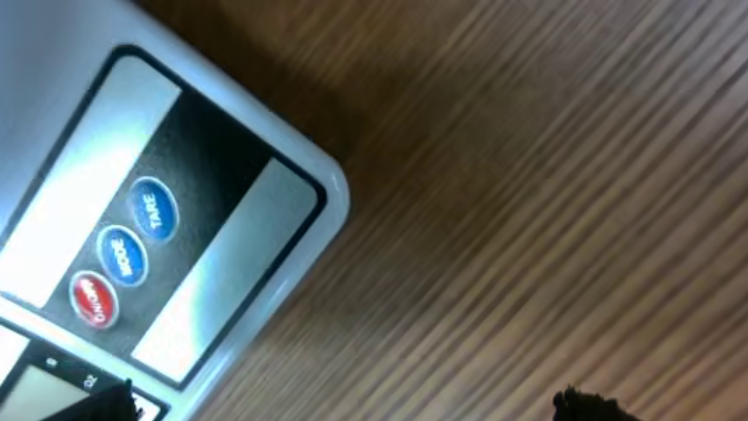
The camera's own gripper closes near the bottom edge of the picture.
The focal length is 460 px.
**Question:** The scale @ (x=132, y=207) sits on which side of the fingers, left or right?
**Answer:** left

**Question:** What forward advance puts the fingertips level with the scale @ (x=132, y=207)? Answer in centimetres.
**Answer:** 2.8

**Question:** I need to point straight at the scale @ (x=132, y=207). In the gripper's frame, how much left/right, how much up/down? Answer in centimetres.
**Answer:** 5.1 left, then 3.6 up

